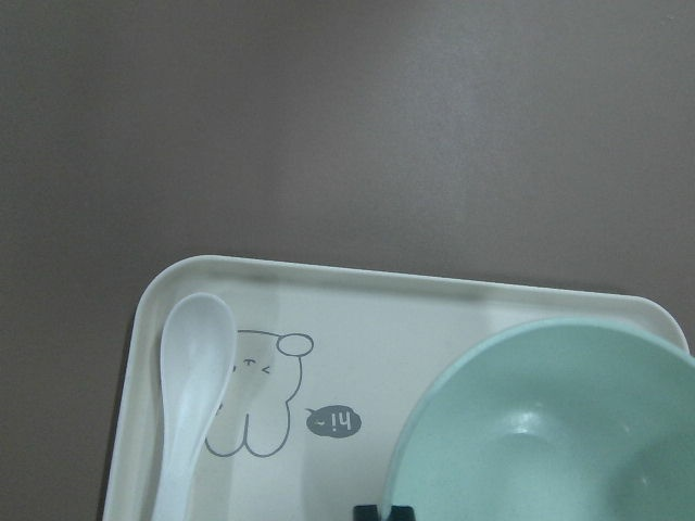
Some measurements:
If you measured from the camera, how much farther would the spot at (292, 154) be than the spot at (166, 363)? Give it in mm.
Answer: 49
i need the depth for the spot at (77, 73)
Give it in mm.
Answer: 279
Camera-to-spot at (285, 382) range? Give it in mm.
Answer: 264
